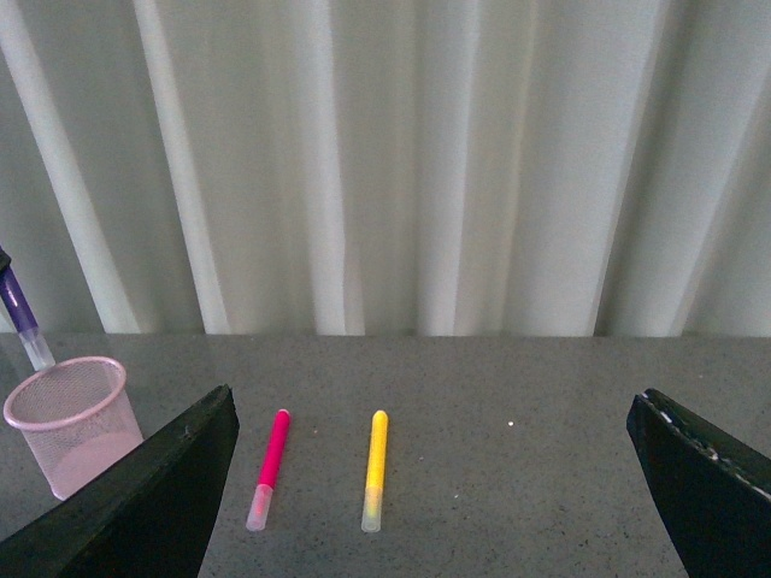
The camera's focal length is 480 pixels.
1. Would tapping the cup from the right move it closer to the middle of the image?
no
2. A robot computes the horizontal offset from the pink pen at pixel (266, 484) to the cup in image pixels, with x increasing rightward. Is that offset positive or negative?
negative
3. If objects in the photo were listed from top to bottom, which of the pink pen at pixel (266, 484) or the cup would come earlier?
the cup
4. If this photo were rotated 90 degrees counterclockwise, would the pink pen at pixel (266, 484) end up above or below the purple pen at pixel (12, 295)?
above
